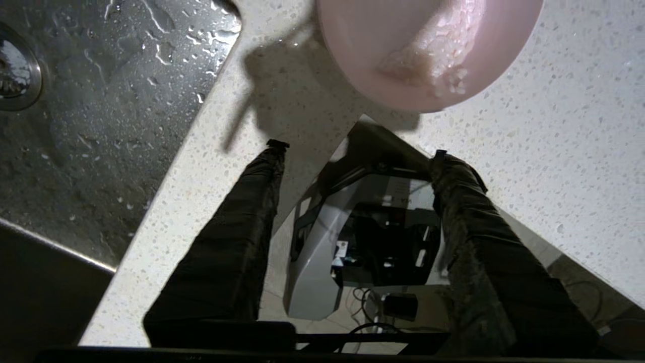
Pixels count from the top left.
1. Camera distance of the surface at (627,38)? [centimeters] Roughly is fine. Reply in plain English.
The camera is 26 cm from the surface at (627,38).
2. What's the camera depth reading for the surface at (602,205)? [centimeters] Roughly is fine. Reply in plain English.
Roughly 32 cm from the viewpoint.
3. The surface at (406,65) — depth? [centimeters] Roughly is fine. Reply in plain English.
I'd say 25 cm.
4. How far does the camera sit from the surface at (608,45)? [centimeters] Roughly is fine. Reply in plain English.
I'd say 26 cm.
